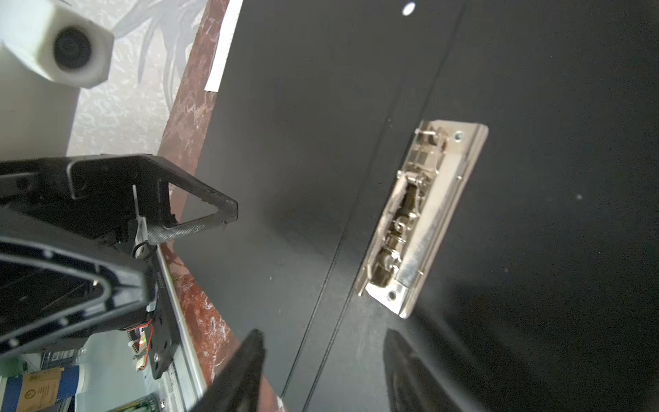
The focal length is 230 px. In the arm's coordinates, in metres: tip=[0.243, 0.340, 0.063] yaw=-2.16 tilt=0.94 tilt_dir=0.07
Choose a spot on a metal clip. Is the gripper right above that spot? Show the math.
Metal clip: at (433, 173)
Where the gripper would land: (376, 317)
Offset right in the image ≈ 0.039 m
Offset up in the image ≈ 0.073 m
Image right, in the arm's axes = (cos(yaw), sin(yaw)) = (cos(-2.16), sin(-2.16)) = (-0.556, -0.831)
Image up, in the arm's axes = (-sin(yaw), cos(yaw)) = (0.831, -0.556)
Move = offset right * image right + offset up * image up = 0.039 * (-0.556, -0.831) + 0.073 * (0.831, -0.556) = (0.039, -0.073) m
Goal = tip + move = (0.243, 0.340) + (0.039, -0.073) = (0.282, 0.267) m
Length of the move = sqrt(0.039^2 + (-0.073)^2) = 0.083 m
Lined up (within 0.02 m)? 0.083 >= 0.02, so no
